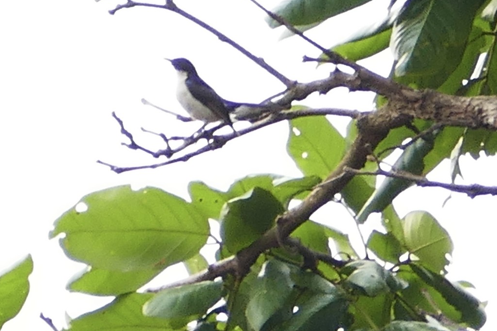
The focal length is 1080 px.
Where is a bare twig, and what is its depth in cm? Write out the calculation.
Position in the image: (216, 138)
Endpoints: (99, 161), (358, 113)
Size in pixels = sqrt((358 - 99)^2 + (161 - 113)^2) = 263 px
Physical size: about 17.3 cm
Depth = focal length * physical size / size in pixels = 1080 * 17.3 / 263 = 71.0 cm
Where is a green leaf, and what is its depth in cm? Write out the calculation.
Position in the image: (132, 230)
Endpoints: (50, 233), (208, 229)
Size in pixels = sqrt((208 - 50)^2 + (233 - 229)^2) = 158 px
Physical size: about 10.9 cm
Depth = focal length * physical size / size in pixels = 1080 * 10.9 / 158 = 74.5 cm
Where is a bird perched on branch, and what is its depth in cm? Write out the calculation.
Position in the image: (210, 99)
Endpoints: (165, 59), (252, 119)
Size in pixels = sqrt((252 - 165)^2 + (119 - 59)^2) = 106 px
Physical size: about 9.0 cm
Depth = focal length * physical size / size in pixels = 1080 * 9.0 / 106 = 91.7 cm
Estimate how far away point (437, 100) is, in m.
0.681
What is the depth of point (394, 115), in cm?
69.9
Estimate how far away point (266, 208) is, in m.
0.729
